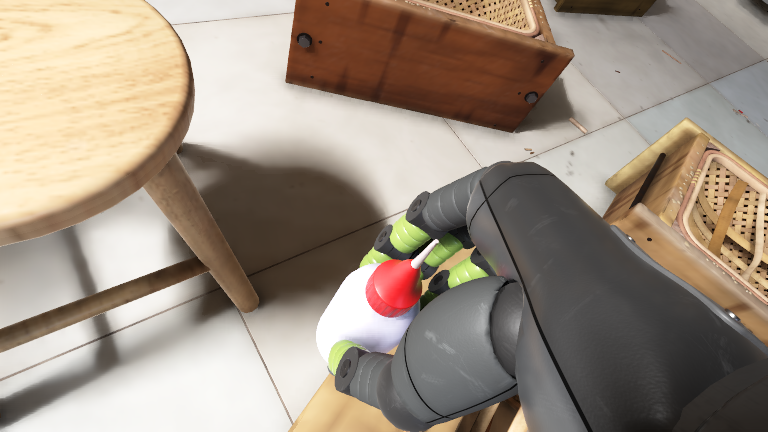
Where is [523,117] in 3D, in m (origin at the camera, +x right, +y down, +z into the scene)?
(0.279, -0.197, 0.834)

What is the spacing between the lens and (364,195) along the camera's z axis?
26.75 inches

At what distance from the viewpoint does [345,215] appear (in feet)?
2.129

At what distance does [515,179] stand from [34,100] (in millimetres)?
310

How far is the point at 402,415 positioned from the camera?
11.8 centimetres

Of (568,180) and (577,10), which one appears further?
(577,10)

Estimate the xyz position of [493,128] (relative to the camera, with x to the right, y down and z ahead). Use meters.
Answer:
(0.226, -0.180, 0.859)

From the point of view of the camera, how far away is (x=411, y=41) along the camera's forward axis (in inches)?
26.96

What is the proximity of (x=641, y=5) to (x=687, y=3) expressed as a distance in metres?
0.442

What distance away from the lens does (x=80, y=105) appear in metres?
0.277

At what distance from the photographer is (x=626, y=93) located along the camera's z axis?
110.2 cm

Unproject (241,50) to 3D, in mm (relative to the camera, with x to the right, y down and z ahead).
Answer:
(-262, -304, 765)

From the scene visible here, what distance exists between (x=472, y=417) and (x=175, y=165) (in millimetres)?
468

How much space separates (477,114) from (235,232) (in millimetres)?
514

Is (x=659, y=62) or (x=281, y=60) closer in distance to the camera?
(x=281, y=60)

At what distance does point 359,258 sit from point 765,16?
2251 mm

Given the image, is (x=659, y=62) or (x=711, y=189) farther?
(x=659, y=62)

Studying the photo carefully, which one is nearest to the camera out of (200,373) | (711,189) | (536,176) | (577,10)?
(536,176)

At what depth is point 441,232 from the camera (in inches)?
7.00

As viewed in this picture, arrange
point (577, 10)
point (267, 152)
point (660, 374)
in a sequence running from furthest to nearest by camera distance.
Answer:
point (577, 10)
point (267, 152)
point (660, 374)

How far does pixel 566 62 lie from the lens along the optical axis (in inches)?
28.46

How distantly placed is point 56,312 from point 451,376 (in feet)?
1.335

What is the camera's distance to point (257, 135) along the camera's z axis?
67.8 centimetres
